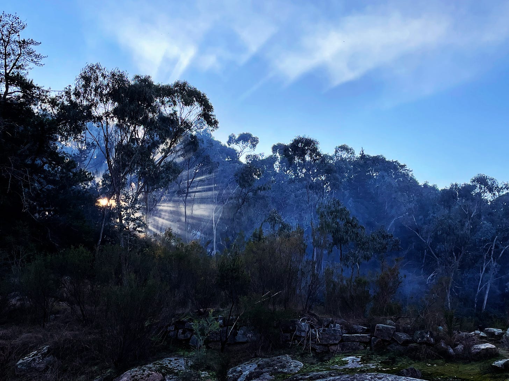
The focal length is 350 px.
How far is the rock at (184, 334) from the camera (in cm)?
861.7
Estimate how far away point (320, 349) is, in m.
7.62
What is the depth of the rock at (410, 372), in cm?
536.3
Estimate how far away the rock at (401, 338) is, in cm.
703.3
